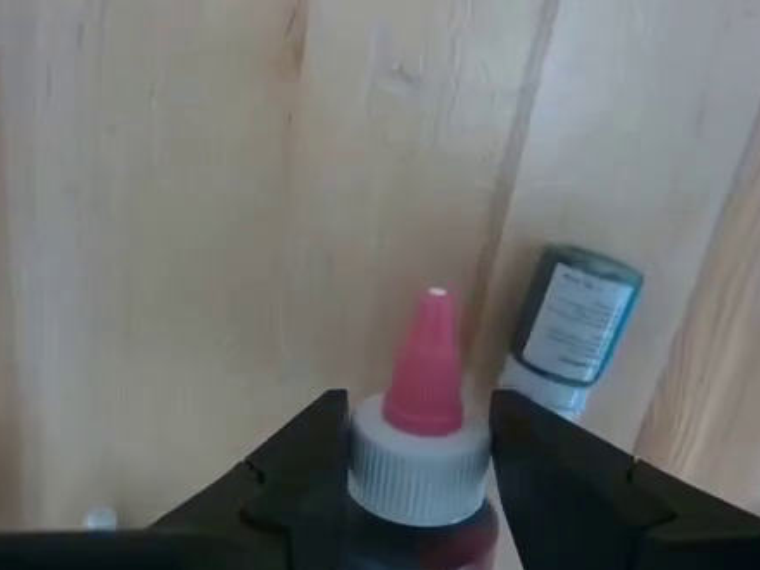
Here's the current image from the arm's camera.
how far r the fingers from the pink cap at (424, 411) Answer: 1.4 cm
Give the vertical distance between the gripper's pointing direction and the red food-coloring bottle in the hand-mounted camera view. Answer: down 1.0 cm
